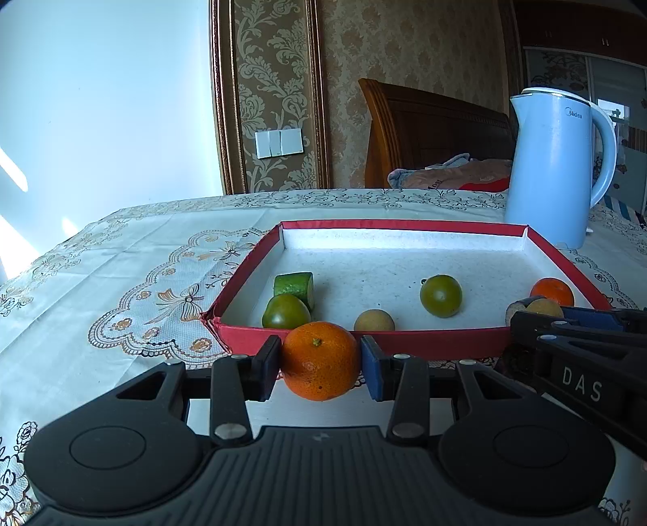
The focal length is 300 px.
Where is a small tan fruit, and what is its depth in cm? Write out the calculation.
Pixel: (374, 321)
Edge pixels: (356, 320), (393, 320)
Size in the image = 393 - 356 = 37 px
True size ~ 2.6 cm
Depth = focal length * true size / size in the image = 300 * 2.6 / 37 = 21.1 cm
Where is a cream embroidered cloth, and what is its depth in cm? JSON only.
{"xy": [121, 291], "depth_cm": 29.7}
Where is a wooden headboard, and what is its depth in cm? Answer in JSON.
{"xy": [428, 137], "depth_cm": 131.7}
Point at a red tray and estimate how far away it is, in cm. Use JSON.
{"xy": [436, 343], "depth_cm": 17.5}
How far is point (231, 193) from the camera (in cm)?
90.5
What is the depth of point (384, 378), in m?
0.10
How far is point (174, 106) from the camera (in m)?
0.74
